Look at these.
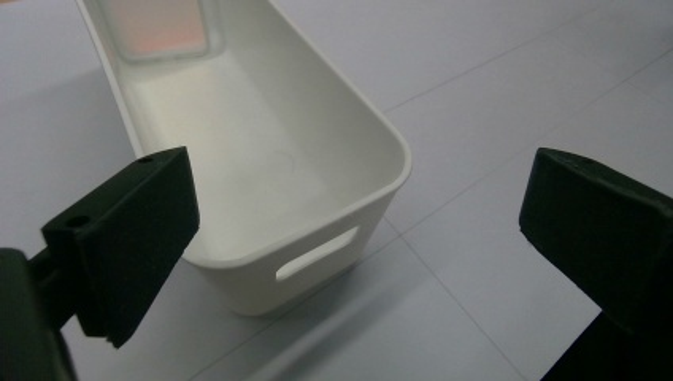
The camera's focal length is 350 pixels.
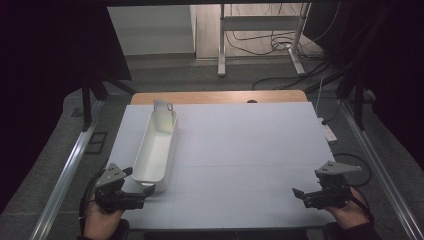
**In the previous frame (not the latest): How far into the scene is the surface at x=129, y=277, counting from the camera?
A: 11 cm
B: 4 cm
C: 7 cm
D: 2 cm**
C: 7 cm

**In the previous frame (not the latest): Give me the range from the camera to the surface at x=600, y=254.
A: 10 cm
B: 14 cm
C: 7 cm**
C: 7 cm

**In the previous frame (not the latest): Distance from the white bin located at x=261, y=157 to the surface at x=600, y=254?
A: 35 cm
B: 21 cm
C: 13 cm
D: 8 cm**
B: 21 cm

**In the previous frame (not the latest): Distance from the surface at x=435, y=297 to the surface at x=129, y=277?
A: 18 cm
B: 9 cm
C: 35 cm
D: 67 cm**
A: 18 cm

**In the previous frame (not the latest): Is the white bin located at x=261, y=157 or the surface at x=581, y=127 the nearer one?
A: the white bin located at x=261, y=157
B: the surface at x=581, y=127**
A: the white bin located at x=261, y=157

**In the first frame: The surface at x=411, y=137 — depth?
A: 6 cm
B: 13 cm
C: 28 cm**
C: 28 cm

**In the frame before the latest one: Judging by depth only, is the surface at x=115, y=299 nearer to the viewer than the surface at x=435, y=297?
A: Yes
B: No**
A: Yes

